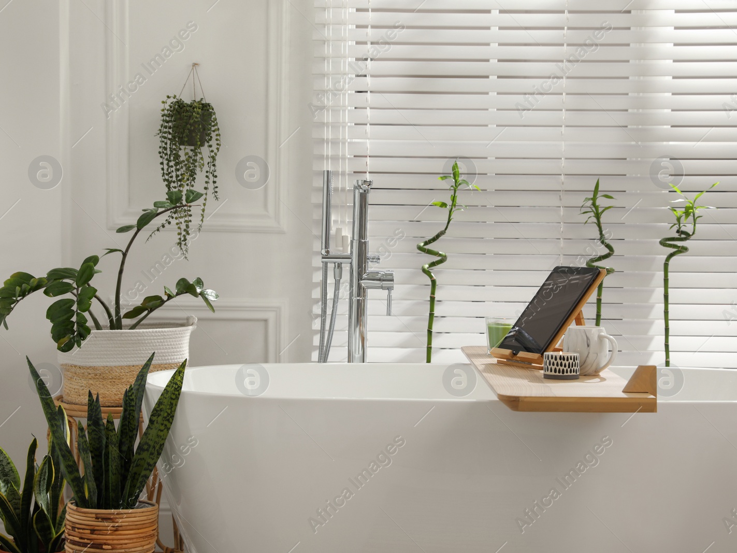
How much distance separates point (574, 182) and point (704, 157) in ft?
1.49

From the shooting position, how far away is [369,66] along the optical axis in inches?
84.3

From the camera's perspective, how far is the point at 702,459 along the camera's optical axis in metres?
1.28

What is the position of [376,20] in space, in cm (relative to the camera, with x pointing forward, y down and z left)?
(214, -88, -3)

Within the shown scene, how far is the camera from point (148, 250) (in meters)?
2.07

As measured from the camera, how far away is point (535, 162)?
2166 mm

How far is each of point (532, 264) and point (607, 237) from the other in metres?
0.27

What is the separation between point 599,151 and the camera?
2.17 meters

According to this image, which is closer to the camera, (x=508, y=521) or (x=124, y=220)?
(x=508, y=521)

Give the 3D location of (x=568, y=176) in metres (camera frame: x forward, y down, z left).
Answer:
(2.18, -0.35, -0.70)

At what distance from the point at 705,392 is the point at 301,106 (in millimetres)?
1533

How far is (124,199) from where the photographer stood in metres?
2.07

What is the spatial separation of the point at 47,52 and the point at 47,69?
0.05 meters

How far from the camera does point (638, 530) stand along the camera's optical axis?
1.27m

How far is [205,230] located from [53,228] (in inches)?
18.7

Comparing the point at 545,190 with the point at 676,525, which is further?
the point at 545,190

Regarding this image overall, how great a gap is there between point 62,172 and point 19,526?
43.9 inches

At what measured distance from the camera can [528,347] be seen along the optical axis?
62.3 inches

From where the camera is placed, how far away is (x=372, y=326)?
2163 mm

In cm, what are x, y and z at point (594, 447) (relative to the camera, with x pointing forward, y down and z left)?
(126, 34, -45)
